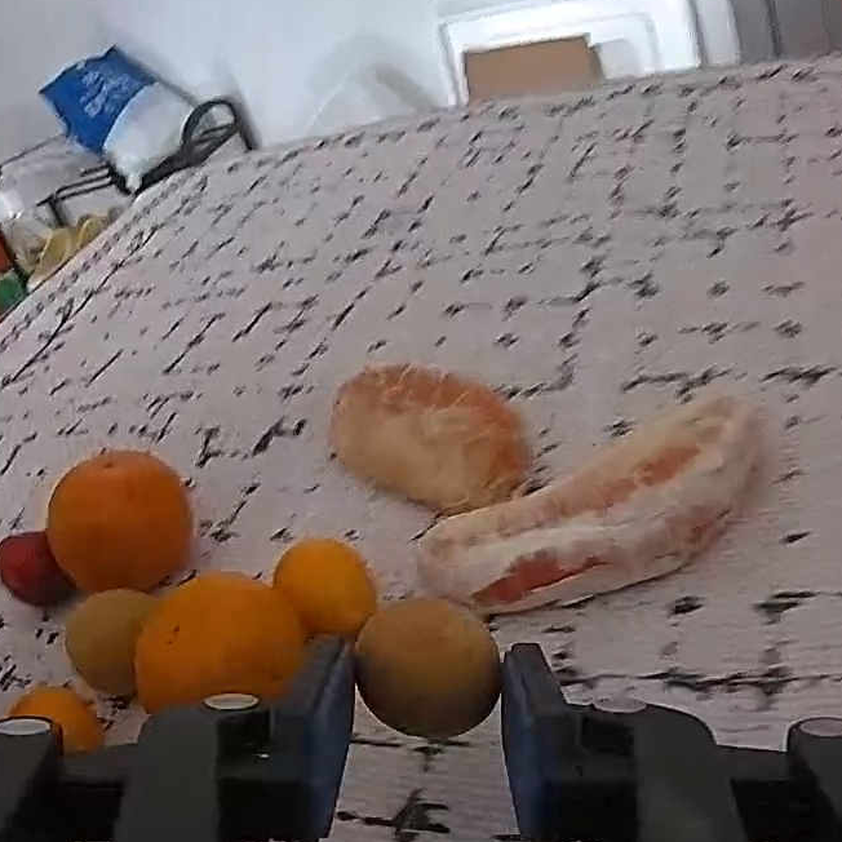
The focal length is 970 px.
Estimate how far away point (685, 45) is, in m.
1.548
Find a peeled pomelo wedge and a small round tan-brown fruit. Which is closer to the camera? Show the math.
Peeled pomelo wedge: pixel (654, 495), depth ≈ 20.4 cm
Small round tan-brown fruit: pixel (424, 652), depth ≈ 12.7 cm
Comparison: 12.7 < 20.4
Answer: small round tan-brown fruit
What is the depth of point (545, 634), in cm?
20.6
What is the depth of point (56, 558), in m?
0.249
